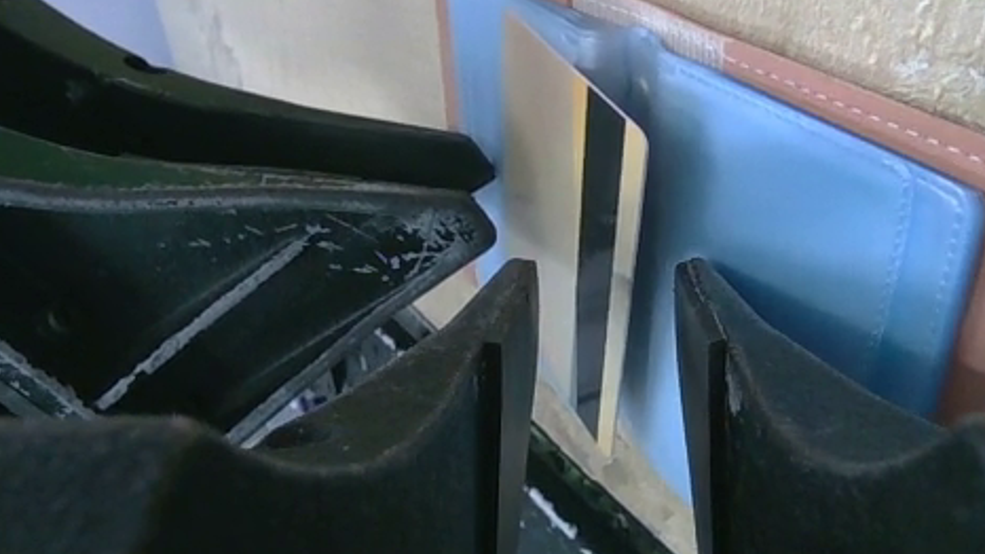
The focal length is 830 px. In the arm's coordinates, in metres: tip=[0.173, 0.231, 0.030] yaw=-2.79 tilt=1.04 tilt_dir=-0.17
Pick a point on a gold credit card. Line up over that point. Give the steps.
Gold credit card: pixel (571, 170)
Going straight down, the gripper lands at: (638, 263)
Offset right in the picture ≈ -0.019 m
Offset up in the picture ≈ 0.013 m
Picture right, in the arm's axes = (cos(yaw), sin(yaw)) = (cos(-2.79), sin(-2.79)) = (-0.939, -0.344)
Picture up, in the arm's axes = (-sin(yaw), cos(yaw)) = (0.344, -0.939)
Move = offset right · picture right + offset up · picture up = -0.019 · (-0.939, -0.344) + 0.013 · (0.344, -0.939) = (0.022, -0.006) m
Target = tip + move = (0.173, 0.231) + (0.022, -0.006) = (0.195, 0.225) m
Length of the move = √(0.022² + (-0.006)²) = 0.023 m
Lined up before moving (within 0.02 m)? 0.023 ≥ 0.02, so no
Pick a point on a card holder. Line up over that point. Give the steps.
Card holder: pixel (844, 239)
Going straight down, the gripper lands at: (638, 263)
Offset right in the picture ≈ 0.039 m
Offset up in the picture ≈ 0.021 m
Picture right, in the arm's axes = (cos(yaw), sin(yaw)) = (cos(-2.79), sin(-2.79)) = (-0.939, -0.344)
Picture up, in the arm's axes = (-sin(yaw), cos(yaw)) = (0.344, -0.939)
Move = offset right · picture right + offset up · picture up = 0.039 · (-0.939, -0.344) + 0.021 · (0.344, -0.939) = (-0.029, -0.033) m
Target = tip + move = (0.173, 0.231) + (-0.029, -0.033) = (0.144, 0.198) m
Length of the move = √((-0.029)² + (-0.033)²) = 0.044 m
Lined up before moving (within 0.02 m)? 0.044 ≥ 0.02, so no
